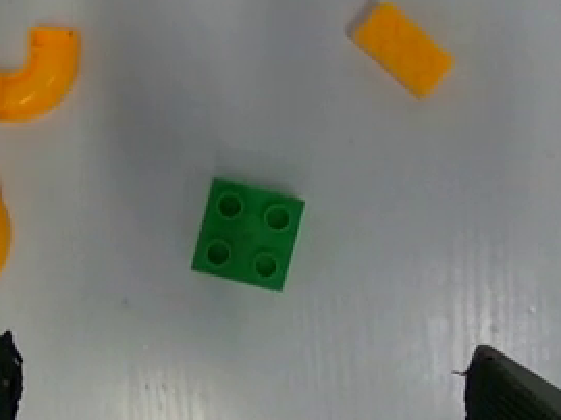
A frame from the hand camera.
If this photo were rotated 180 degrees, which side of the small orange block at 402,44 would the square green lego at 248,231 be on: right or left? right
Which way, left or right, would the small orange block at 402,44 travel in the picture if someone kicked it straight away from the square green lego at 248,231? right
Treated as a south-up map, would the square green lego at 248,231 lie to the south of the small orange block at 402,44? no
